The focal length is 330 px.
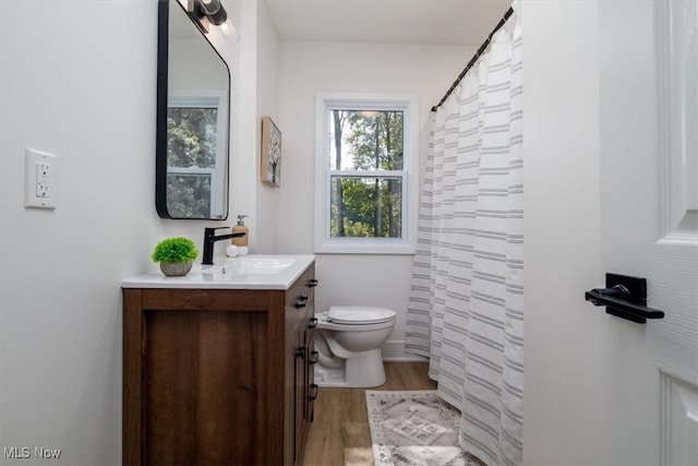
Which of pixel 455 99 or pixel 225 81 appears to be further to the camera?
pixel 455 99

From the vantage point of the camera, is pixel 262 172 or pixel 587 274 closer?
pixel 587 274

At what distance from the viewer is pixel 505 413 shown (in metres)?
1.33

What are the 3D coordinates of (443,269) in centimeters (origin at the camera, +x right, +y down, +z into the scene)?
(61, 23, 215)

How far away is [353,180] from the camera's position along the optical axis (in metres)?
2.81

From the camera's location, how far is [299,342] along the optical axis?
4.22 ft

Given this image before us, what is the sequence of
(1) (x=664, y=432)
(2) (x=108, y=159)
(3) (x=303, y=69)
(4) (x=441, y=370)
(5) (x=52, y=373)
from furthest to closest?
(3) (x=303, y=69)
(4) (x=441, y=370)
(2) (x=108, y=159)
(5) (x=52, y=373)
(1) (x=664, y=432)

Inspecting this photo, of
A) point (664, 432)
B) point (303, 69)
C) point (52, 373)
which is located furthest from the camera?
point (303, 69)

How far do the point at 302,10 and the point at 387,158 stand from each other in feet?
4.07

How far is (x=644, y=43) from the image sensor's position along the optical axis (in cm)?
53

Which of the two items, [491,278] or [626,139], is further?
[491,278]

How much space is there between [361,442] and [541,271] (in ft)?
4.09

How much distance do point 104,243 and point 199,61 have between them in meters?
0.92

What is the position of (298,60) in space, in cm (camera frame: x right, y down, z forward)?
(-42, -141, 271)

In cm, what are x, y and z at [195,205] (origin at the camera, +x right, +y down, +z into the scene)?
(-66, -12, 143)

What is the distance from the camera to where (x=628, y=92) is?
56cm

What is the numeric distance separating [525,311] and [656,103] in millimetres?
832

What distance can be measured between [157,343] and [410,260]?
205 centimetres

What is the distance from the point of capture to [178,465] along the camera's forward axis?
98 centimetres

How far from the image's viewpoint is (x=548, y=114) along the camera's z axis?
1.02 meters

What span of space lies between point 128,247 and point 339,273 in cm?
181

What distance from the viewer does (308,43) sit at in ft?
8.88

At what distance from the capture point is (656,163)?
0.51 meters
